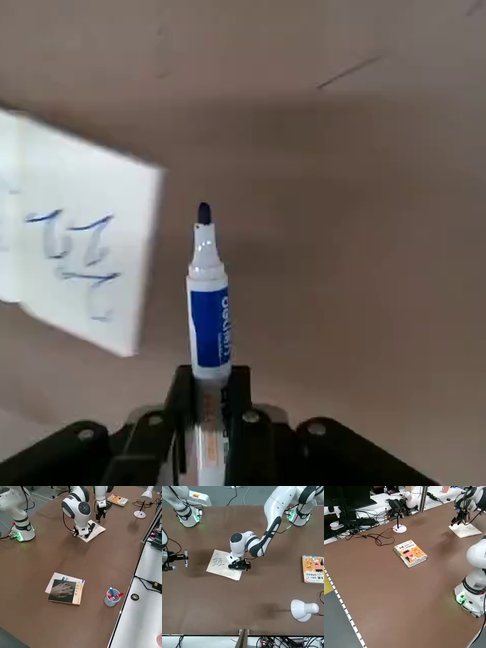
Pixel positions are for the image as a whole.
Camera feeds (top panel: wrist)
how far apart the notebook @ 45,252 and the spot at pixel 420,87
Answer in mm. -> They're about 352 mm apart.
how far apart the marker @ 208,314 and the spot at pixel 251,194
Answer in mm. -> They're about 169 mm apart.
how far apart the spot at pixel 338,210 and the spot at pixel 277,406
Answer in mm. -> They're about 198 mm apart.
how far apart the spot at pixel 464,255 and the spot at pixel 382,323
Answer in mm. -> They're about 76 mm apart.
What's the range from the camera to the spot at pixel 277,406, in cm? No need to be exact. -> Around 36 cm.
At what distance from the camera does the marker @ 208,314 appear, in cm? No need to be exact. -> The marker @ 208,314 sits about 14 cm away.
